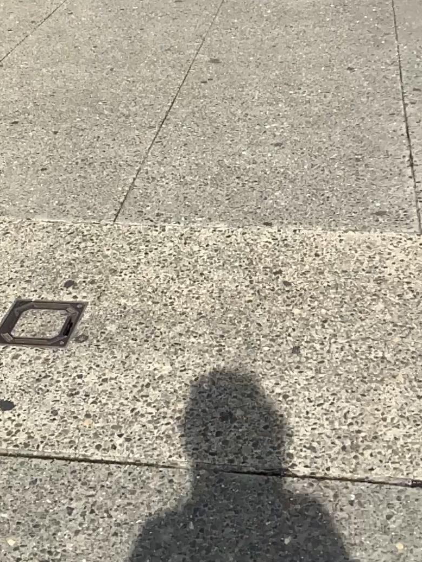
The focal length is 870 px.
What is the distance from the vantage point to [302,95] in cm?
420

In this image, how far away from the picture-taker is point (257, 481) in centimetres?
211

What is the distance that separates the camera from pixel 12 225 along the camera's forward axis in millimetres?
3300

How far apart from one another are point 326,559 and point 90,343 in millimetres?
1058

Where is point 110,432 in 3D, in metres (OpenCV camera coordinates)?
(-0.26, 0.39, 2.29)

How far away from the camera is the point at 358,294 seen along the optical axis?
111 inches

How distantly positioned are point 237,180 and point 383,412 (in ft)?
4.78

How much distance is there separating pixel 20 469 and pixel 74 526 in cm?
25

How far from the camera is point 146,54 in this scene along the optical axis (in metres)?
4.79

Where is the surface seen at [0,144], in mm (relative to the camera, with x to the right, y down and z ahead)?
(-961, -626, 3922)

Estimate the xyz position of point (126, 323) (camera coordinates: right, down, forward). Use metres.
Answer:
(-0.26, 0.13, 2.74)

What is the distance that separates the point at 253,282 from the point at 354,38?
2440 mm

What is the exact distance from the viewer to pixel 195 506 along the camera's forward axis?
205cm

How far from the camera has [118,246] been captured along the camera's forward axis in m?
3.15

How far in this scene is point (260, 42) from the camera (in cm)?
483

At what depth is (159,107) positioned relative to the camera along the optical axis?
13.7ft
